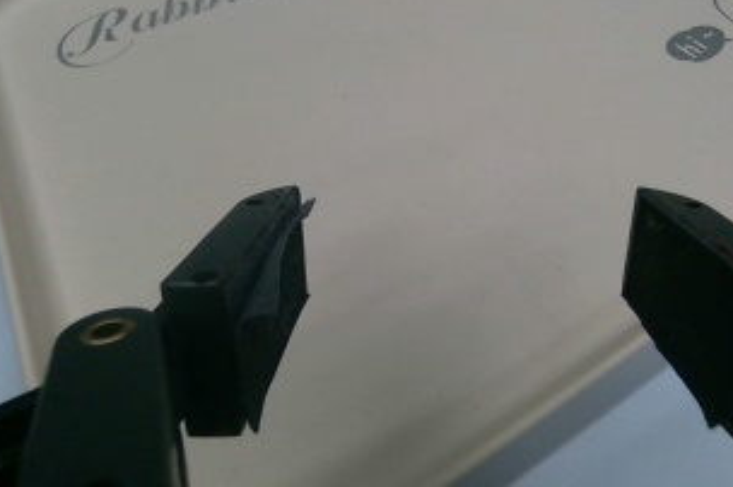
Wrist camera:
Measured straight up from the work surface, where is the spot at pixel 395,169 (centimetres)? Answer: approximately 0.0 centimetres
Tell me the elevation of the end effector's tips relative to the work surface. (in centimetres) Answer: approximately 5.2 centimetres
